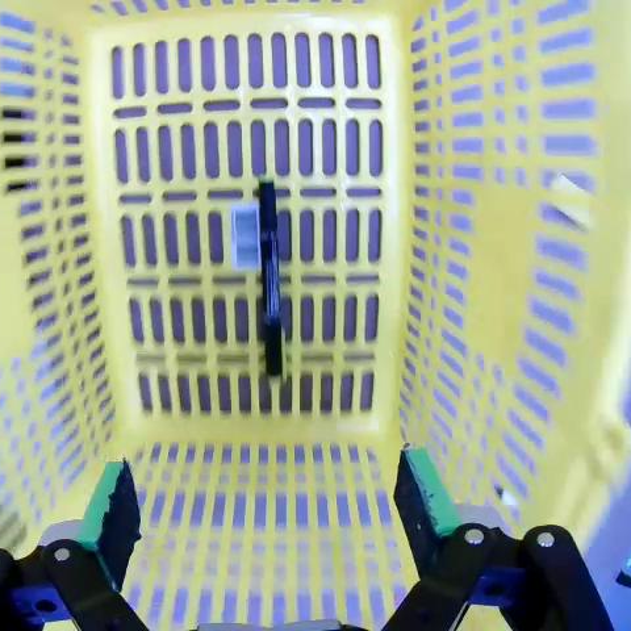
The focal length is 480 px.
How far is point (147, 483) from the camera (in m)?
0.286
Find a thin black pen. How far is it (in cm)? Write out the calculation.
Location: (268, 283)
Endpoints: (266, 180), (275, 376)
Span in pixels = √((275 − 266)² + (376 − 180)²) = 196 px
True span ≈ 12.2 cm
Depth = focal length × true span / span in pixels = 480 × 12.2 / 196 = 29.9 cm
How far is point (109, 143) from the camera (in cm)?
26.8
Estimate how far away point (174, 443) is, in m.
0.320
